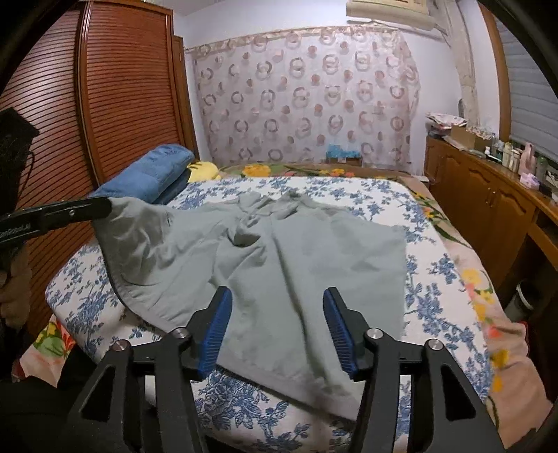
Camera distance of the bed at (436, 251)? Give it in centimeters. ~24.8 centimeters
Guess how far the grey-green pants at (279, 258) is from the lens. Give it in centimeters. ~27.0 centimeters
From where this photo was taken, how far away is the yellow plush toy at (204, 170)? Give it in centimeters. ~124.2 centimeters
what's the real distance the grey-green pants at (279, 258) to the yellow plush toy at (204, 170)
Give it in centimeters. ~115.8 centimeters
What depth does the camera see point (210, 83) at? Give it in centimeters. ~182.3 centimeters
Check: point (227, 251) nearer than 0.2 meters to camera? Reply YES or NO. NO
